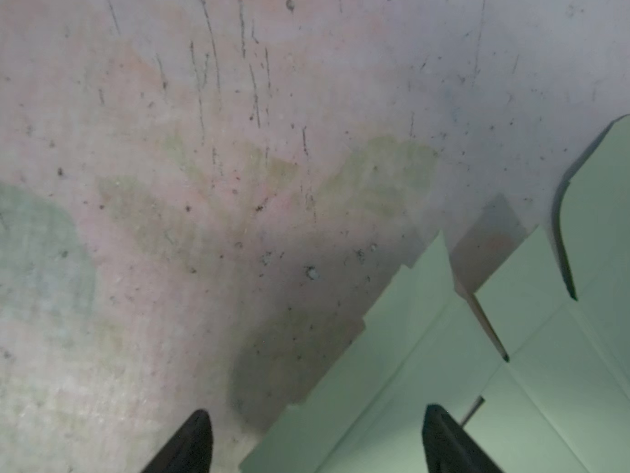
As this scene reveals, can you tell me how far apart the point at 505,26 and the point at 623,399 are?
0.578ft

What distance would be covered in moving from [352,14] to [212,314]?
0.11m

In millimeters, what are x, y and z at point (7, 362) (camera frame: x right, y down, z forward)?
(-95, 36, 93)

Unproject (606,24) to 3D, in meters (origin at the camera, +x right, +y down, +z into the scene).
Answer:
(0.130, -0.089, 0.142)

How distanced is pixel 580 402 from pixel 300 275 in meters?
0.15

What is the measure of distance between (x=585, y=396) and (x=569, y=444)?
0.075 feet

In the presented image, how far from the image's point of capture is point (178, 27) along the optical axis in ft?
0.33

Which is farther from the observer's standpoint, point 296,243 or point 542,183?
point 542,183

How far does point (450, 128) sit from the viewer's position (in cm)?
12.6

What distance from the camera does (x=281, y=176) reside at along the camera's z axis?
111mm

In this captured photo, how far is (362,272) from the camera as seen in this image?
0.12m

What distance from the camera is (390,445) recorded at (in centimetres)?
11.2

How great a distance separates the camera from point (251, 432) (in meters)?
0.11

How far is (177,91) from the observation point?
0.336ft

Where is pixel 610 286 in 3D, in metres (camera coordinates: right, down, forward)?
(0.142, 0.023, 0.148)

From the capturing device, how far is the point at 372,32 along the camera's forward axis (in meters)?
0.12

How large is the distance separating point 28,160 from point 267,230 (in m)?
0.07

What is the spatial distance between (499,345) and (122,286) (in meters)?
0.15

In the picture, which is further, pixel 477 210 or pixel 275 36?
pixel 477 210

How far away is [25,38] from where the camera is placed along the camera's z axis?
0.304 ft

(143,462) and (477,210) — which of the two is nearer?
(143,462)
